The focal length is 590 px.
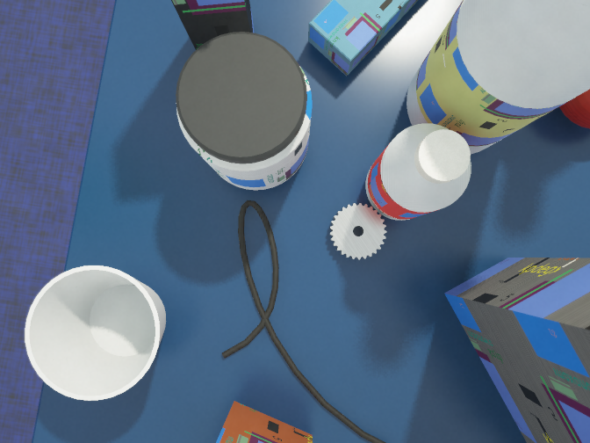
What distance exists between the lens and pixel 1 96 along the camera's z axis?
44.08 inches

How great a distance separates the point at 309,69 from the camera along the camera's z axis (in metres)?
0.490

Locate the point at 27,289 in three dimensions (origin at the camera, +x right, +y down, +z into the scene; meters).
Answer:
(-0.492, 0.125, 1.098)

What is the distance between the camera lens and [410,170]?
359 mm

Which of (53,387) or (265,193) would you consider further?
(265,193)

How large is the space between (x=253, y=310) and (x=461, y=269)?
17.3cm

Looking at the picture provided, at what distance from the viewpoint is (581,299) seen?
0.920ft

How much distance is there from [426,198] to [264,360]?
198 millimetres

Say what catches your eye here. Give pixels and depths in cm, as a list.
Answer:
- gear (367, 227): 46.8 cm
- jar (246, 109): 35.3 cm
- cup (94, 332): 47.4 cm

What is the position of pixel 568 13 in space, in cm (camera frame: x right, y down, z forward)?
(11.3, -8.6, 23.9)

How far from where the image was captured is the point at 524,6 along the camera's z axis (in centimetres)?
25.1

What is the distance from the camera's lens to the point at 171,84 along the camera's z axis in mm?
489

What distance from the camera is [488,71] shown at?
31.1 centimetres

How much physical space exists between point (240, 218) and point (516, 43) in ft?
0.875

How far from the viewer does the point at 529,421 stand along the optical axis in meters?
0.422

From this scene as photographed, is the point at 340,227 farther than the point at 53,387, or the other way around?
the point at 340,227

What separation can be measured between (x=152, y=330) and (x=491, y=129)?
298mm
